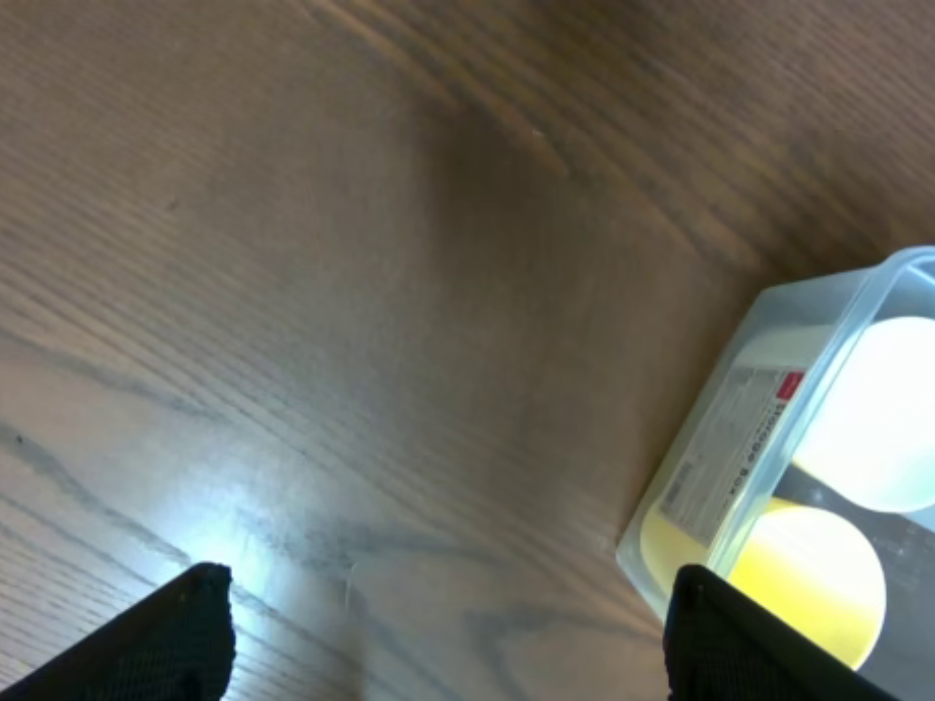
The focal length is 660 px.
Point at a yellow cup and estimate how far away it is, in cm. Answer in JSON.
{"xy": [807, 569], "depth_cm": 25.5}
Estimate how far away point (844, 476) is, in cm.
25.3
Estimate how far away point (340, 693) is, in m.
0.324
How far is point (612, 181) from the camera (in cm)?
31.9
